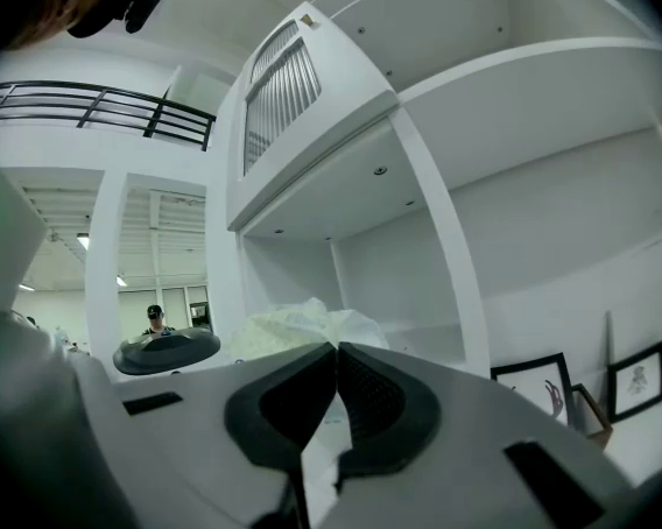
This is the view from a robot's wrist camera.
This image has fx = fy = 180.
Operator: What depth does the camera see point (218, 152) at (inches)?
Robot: About 50 in.
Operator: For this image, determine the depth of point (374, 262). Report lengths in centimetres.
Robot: Estimated at 38 cm.
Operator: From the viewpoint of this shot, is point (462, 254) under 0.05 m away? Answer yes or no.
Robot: No.
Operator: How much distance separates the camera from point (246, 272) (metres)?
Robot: About 0.26 m from the camera.
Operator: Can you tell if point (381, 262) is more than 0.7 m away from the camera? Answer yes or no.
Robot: No.
